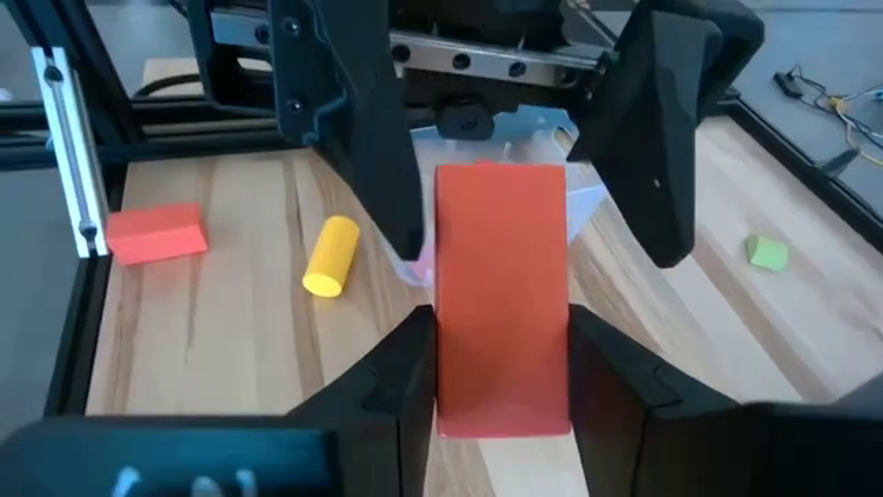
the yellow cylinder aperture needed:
3.1 cm
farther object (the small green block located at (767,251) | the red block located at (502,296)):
the small green block
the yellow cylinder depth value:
34.2 cm
